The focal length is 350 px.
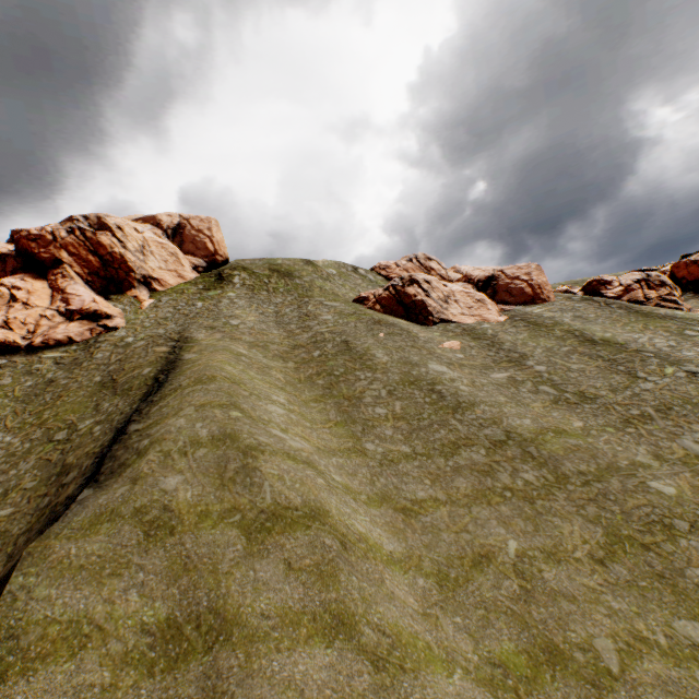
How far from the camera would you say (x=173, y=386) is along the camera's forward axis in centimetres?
2164

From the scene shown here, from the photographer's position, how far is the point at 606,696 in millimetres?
10047

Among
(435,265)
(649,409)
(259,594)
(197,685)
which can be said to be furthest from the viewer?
(435,265)

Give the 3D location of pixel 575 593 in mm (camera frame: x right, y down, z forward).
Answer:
(8258, 8938, 12797)

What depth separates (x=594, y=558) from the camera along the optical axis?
46.5 feet

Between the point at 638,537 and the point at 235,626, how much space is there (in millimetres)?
16275

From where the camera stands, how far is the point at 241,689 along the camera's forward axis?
8148 millimetres

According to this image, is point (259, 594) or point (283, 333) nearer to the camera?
point (259, 594)

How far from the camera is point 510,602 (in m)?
12.4

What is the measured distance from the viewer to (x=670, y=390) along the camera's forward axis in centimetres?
2386

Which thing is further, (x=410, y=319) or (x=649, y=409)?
(x=410, y=319)

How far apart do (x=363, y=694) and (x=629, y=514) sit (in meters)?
14.3

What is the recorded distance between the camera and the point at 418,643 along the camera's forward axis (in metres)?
10.3

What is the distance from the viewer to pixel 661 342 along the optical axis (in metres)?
29.7

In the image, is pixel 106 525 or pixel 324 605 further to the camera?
pixel 106 525

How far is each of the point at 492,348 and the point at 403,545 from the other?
23.3 metres

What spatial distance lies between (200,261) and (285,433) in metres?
43.8

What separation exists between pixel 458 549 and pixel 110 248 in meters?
48.8

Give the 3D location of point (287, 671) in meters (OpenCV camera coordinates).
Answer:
(-1.52, 7.94, 8.62)

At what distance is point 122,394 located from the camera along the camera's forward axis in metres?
25.6

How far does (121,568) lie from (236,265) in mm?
46866

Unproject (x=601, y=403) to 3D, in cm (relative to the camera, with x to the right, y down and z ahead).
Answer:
(1720, 369, 2388)

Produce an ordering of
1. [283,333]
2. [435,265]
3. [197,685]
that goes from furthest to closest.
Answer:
[435,265] > [283,333] > [197,685]
